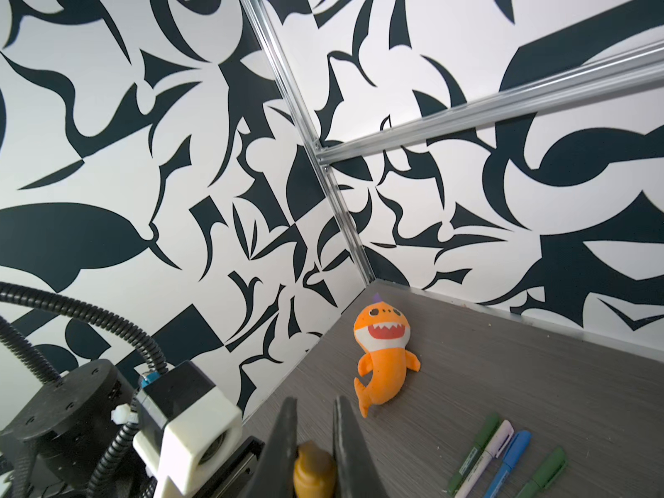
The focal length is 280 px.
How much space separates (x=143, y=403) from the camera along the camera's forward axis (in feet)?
0.40

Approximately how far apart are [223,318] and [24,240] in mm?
391

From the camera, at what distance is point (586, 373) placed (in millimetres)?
477

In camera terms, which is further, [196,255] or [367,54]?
[196,255]

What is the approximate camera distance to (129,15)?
0.51m

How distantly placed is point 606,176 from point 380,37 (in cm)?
40.3

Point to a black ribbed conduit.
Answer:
(64, 308)

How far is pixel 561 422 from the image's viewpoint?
17.25 inches

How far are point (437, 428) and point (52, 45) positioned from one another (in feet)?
2.98

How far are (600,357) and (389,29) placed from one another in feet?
2.05

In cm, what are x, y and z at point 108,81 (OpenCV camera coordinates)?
(-42.2, -29.5, 50.2)

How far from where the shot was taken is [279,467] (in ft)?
0.21

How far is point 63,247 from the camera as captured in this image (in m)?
0.48

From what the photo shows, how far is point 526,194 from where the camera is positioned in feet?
1.62

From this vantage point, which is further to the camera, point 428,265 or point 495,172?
point 428,265

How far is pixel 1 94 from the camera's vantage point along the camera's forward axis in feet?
1.37

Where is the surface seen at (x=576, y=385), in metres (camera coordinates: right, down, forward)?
(0.388, 0.204, 0.468)

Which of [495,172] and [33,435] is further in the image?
[495,172]
